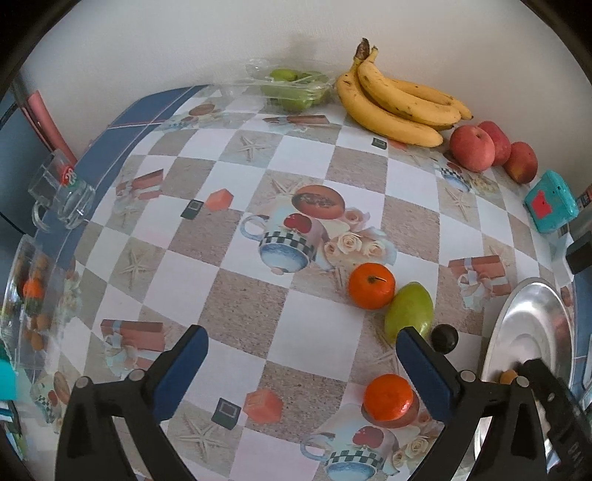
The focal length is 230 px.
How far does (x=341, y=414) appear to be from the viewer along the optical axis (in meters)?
0.15

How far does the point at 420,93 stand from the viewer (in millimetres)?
230

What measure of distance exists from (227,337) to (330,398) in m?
0.10

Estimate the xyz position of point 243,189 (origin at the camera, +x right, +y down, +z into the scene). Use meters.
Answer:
(-0.061, -0.075, 0.230)

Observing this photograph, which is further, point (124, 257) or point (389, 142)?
point (389, 142)

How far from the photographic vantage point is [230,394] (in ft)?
0.50

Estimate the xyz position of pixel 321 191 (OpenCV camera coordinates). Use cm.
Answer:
(2.2, -7.1, 22.6)

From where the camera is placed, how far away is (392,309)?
0.510ft

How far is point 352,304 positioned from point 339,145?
19.2 centimetres

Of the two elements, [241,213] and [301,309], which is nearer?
[301,309]

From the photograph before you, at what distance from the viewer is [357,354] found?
167 millimetres

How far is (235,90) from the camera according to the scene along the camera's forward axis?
28.7 cm

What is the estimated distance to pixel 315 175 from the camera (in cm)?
23.4

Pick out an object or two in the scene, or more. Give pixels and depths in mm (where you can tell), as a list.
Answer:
- glass mug (63,192)
- green fruit (409,312): 146 mm
- tangerine (389,397): 126 mm
- small dark fruit (443,337): 152 mm

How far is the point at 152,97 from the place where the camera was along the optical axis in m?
0.38

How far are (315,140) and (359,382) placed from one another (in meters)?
0.27

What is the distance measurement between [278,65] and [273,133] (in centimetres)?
19.8

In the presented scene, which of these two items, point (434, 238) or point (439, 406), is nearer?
point (439, 406)
